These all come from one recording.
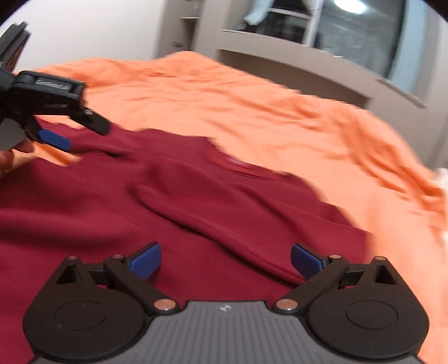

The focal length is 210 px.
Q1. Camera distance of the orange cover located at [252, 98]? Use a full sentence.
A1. The distance between the camera and the orange cover located at [252, 98] comes out to 76.0 cm.

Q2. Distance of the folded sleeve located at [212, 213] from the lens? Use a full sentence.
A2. In this image, the depth of the folded sleeve located at [212, 213] is roughly 24.6 cm.

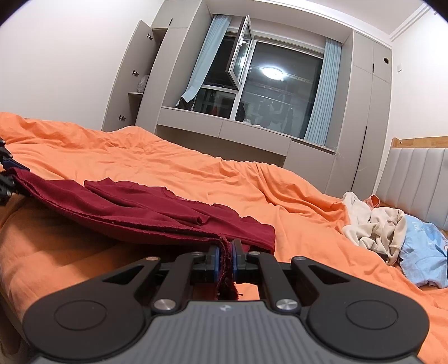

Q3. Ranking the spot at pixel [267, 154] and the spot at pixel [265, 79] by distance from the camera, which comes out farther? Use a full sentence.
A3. From the camera's viewpoint, the farther of the spot at pixel [267, 154] and the spot at pixel [265, 79] is the spot at pixel [265, 79].

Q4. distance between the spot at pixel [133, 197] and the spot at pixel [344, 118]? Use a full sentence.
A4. Measured in 3D, the distance from the spot at pixel [133, 197] to the spot at pixel [344, 118] is 200.5 cm.

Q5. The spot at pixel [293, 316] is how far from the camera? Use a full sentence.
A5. From the lens, the spot at pixel [293, 316] is about 5.1 cm away.

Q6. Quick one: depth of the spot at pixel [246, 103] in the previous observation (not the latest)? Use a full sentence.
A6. The z-distance from the camera to the spot at pixel [246, 103] in the previous observation (not the latest) is 73.3 cm.

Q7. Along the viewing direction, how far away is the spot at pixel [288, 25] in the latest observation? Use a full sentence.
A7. Relative to the camera, the spot at pixel [288, 25] in the latest observation sits at a depth of 190.7 cm.

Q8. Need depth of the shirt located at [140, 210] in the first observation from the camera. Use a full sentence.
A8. The distance between the camera and the shirt located at [140, 210] in the first observation comes out to 23.6 cm.

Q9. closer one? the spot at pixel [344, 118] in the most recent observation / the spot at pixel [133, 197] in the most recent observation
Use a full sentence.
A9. Out of the spot at pixel [344, 118] in the most recent observation and the spot at pixel [133, 197] in the most recent observation, closest to the camera is the spot at pixel [133, 197] in the most recent observation.

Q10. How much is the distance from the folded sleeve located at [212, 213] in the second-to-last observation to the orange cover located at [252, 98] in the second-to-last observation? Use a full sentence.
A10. Going straight from the folded sleeve located at [212, 213] in the second-to-last observation to the orange cover located at [252, 98] in the second-to-last observation covers 66.6 cm.

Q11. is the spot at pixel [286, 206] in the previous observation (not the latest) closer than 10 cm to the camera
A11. no

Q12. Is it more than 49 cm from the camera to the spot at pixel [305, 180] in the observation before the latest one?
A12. no

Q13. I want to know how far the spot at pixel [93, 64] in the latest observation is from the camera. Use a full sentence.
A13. The depth of the spot at pixel [93, 64] in the latest observation is 138.2 cm.

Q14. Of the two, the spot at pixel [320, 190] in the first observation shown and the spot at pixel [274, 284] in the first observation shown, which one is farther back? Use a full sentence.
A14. Of the spot at pixel [320, 190] in the first observation shown and the spot at pixel [274, 284] in the first observation shown, the one farther from the camera is the spot at pixel [320, 190] in the first observation shown.

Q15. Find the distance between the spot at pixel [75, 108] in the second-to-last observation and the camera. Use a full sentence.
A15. Seen from the camera, the spot at pixel [75, 108] in the second-to-last observation lies at a depth of 13.9 cm.

